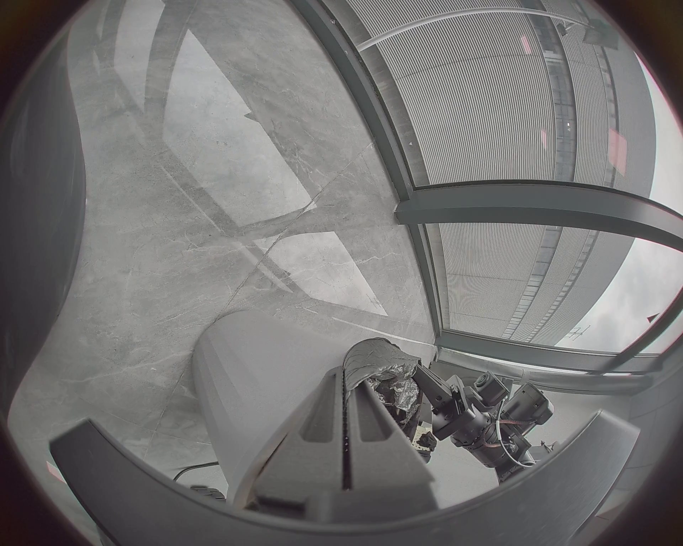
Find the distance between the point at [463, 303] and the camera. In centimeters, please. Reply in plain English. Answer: The point at [463, 303] is at a depth of 118.7 cm.
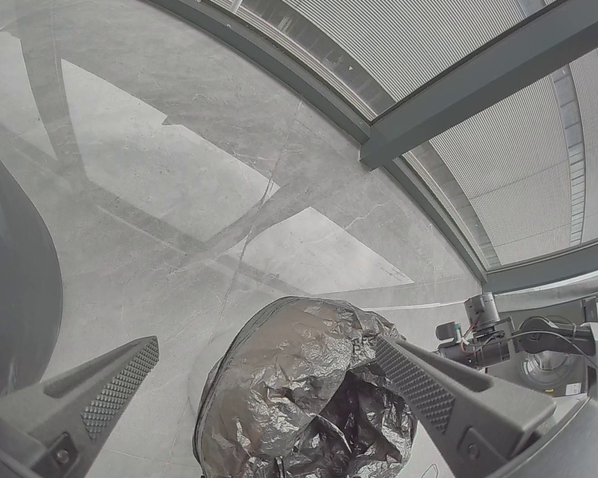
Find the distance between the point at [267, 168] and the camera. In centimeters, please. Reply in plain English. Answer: The point at [267, 168] is at a depth of 49.3 cm.
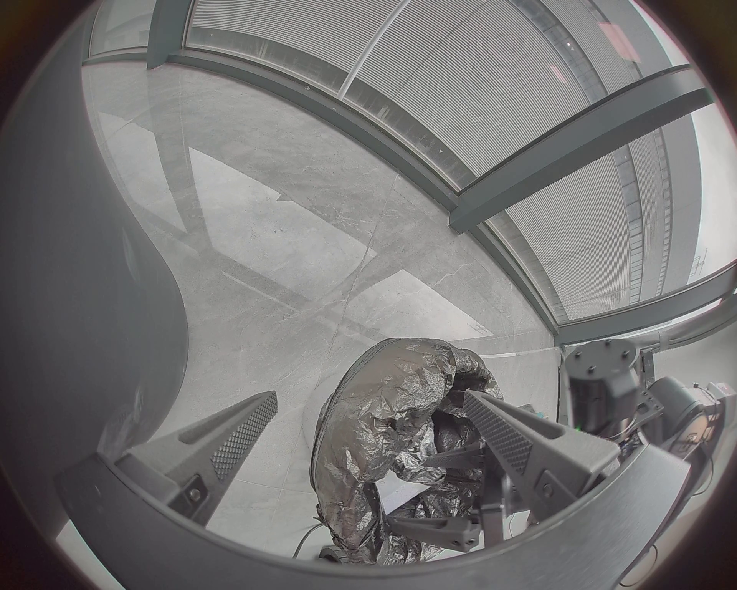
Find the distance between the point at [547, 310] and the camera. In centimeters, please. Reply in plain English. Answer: The point at [547, 310] is at a depth of 108.9 cm.
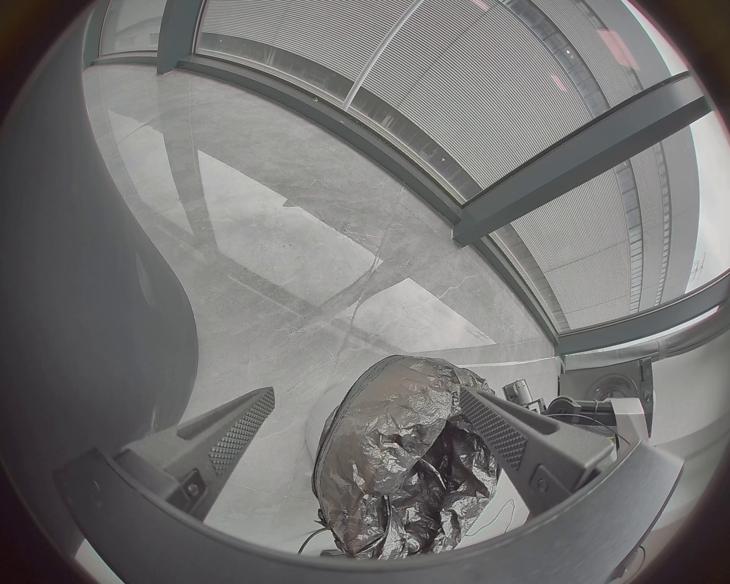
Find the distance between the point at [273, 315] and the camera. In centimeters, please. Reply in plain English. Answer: The point at [273, 315] is at a depth of 33.7 cm.
